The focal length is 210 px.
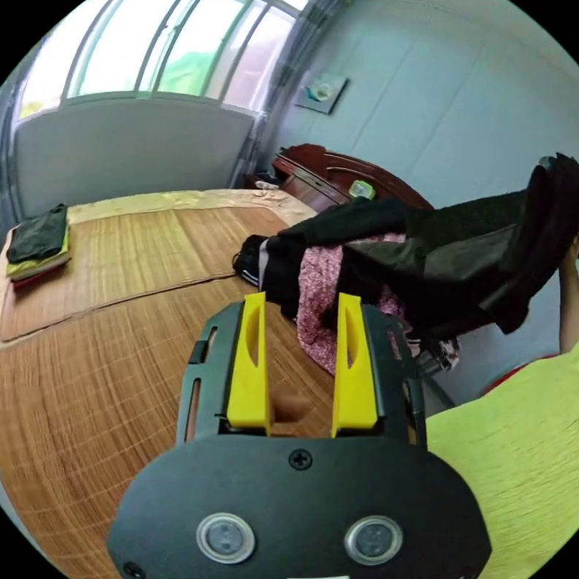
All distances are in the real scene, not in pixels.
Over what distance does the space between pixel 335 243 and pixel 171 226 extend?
85.6 centimetres

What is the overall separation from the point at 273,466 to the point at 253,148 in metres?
2.690

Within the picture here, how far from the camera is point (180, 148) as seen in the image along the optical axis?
5.181 ft

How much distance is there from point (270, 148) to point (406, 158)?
5.303ft

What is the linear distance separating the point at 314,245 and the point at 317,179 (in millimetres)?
1251

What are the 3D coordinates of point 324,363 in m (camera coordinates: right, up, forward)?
(0.126, -0.265, 0.706)

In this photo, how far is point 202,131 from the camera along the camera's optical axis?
1602 mm

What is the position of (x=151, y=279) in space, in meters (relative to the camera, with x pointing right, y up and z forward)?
(-0.536, 0.045, 0.700)

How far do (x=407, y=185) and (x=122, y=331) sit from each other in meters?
1.909

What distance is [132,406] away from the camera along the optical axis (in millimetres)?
394

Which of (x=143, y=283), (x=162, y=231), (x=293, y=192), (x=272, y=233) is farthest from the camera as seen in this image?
(x=293, y=192)

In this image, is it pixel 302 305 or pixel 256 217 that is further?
pixel 256 217

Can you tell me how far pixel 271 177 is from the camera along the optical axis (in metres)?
2.095

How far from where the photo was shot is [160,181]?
166.4 centimetres

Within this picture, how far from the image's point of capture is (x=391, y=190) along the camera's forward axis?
4.603 feet

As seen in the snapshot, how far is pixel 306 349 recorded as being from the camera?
73.5cm

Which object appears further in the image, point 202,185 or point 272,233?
point 202,185

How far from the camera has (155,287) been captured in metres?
0.683

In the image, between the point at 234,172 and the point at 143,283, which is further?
the point at 234,172

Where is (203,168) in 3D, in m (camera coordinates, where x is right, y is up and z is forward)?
(-0.938, 1.311, 1.912)

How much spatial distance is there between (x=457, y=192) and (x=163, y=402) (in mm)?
1987

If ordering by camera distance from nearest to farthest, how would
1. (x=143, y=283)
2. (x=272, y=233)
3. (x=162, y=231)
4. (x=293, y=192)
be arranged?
(x=143, y=283) < (x=162, y=231) < (x=272, y=233) < (x=293, y=192)

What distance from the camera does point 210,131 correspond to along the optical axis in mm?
1663
